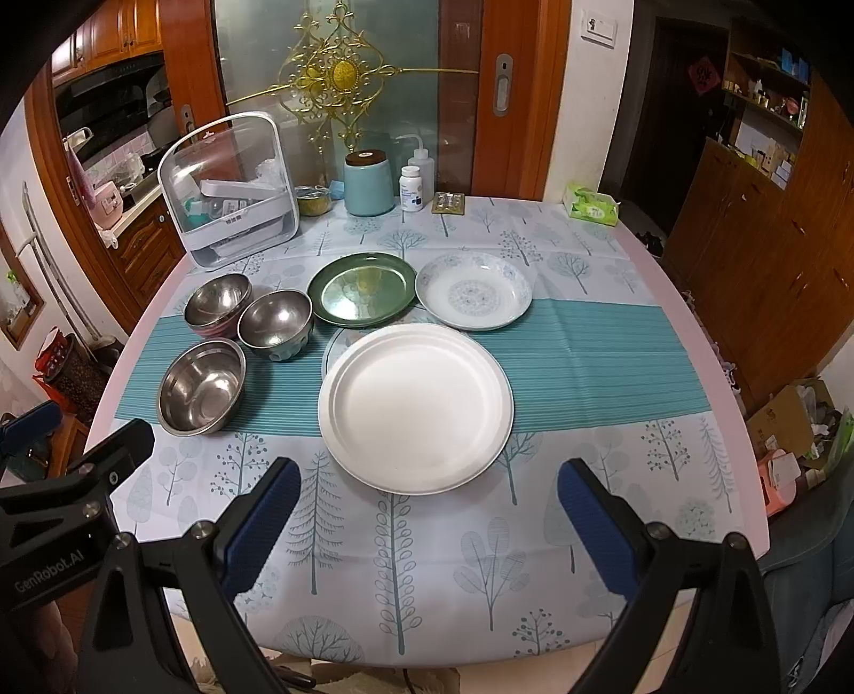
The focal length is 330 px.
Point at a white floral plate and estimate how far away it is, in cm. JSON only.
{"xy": [473, 290], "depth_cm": 50.5}
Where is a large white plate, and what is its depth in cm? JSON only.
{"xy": [416, 405], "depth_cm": 38.6}
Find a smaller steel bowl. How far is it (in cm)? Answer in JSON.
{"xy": [277, 321], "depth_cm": 42.3}
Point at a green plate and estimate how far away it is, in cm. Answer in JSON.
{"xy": [360, 290], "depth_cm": 49.6}
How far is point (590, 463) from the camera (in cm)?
34.0
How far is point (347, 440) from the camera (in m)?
0.36
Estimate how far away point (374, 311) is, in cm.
47.0
